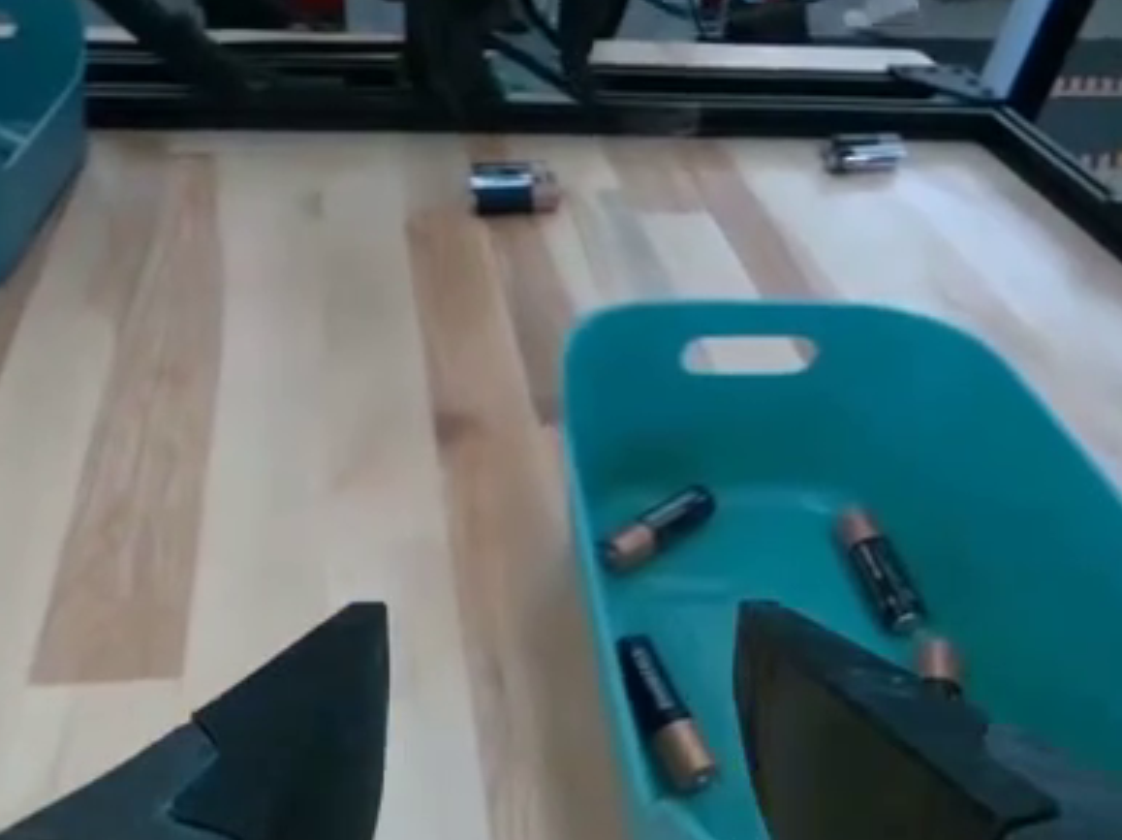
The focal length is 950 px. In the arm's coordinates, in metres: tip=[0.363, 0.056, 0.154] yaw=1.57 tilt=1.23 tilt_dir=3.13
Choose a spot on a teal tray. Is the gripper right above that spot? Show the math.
Teal tray: pixel (902, 431)
Where the gripper would land: below the image
Error right in the image ≈ 0.148 m
Error up in the image ≈ 0.195 m
Image right, in the arm's axes = (cos(yaw), sin(yaw)) = (cos(1.57), sin(1.57)) = (0.001, 1.000)
Image up, in the arm's axes = (-sin(yaw), cos(yaw)) = (-1.000, 0.001)
Move = error right × image right + error up × image up = 0.148 × (0.001, 1.000) + 0.195 × (-1.000, 0.001) = (-0.195, 0.148) m
Goal = tip + move = (0.363, 0.056) + (-0.195, 0.148) = (0.168, 0.204) m
Distance to move = √((-0.195)² + 0.148²) = 0.245 m
Lined up (within 0.02 m)? 0.245 ≥ 0.02, so no
